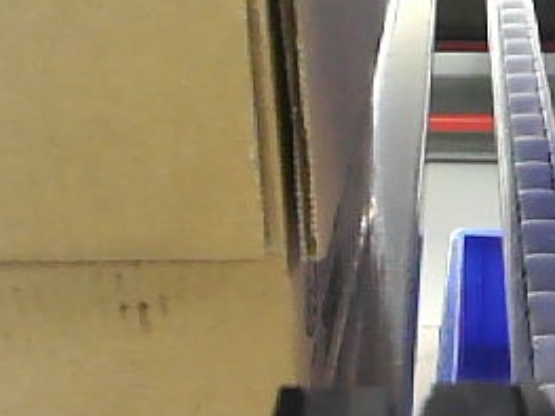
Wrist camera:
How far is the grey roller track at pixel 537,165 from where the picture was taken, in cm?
58.0
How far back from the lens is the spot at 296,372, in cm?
31.9
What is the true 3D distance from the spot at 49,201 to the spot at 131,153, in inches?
1.1
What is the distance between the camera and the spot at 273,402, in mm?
318
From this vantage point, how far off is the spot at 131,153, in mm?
275
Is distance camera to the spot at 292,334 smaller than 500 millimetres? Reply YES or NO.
YES
